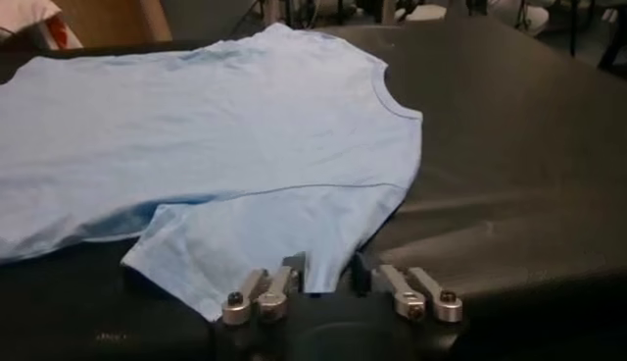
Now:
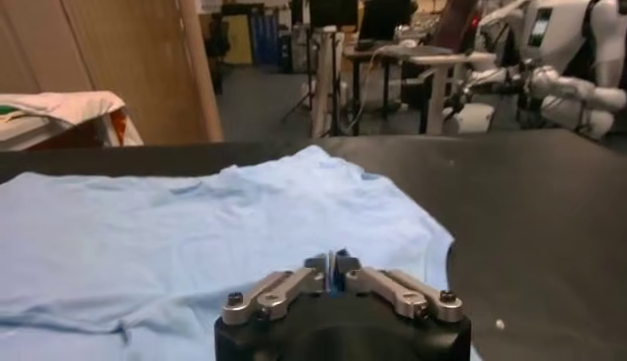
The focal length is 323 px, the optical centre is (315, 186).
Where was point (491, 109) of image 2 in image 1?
[443, 10]
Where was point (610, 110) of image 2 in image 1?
[544, 6]
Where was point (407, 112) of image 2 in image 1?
[362, 17]
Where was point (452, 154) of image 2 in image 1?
[396, 38]
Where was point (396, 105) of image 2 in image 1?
[351, 10]
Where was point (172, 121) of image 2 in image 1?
[113, 33]
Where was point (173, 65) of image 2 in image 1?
out of view
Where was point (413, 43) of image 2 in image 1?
out of view
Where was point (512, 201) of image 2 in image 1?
[438, 69]
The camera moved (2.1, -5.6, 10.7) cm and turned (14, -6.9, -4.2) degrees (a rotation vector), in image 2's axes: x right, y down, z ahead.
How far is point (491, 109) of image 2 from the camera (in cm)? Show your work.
Match in image 1: (443, 10)
Lens distortion: small
Without the rotation = (443, 10) rotated by (-14, 6.9, 4.2) degrees = (485, 106)
Disparity in x = 485 - 491 = -6 px, too small to triangulate
Depth by eye ~ 262.0 cm
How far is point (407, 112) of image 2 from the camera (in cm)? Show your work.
Match in image 1: (362, 17)
Lens distortion: small
Without the rotation = (362, 17) rotated by (-14, 6.9, 4.2) degrees = (406, 110)
Disparity in y = 110 - 112 = -2 px, too small to triangulate
Depth by eye ~ 346.2 cm
